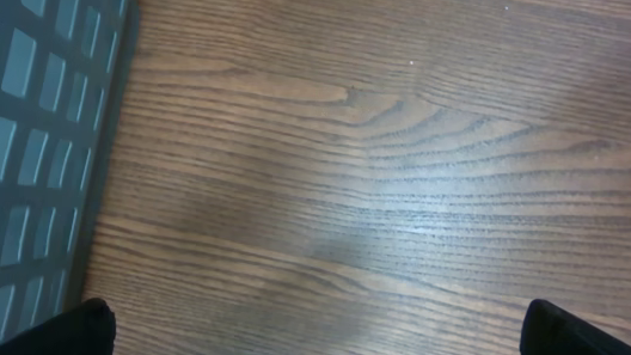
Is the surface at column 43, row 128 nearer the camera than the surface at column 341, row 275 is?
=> yes
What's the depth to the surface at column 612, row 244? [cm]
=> 26.8
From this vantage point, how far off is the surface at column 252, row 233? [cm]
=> 27.2
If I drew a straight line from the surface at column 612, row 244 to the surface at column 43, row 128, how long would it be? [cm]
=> 35.4
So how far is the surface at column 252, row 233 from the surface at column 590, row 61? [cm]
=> 27.5
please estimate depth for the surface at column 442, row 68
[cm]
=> 28.4
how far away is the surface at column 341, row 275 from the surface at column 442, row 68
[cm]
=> 16.6
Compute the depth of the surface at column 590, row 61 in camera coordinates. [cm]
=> 28.4
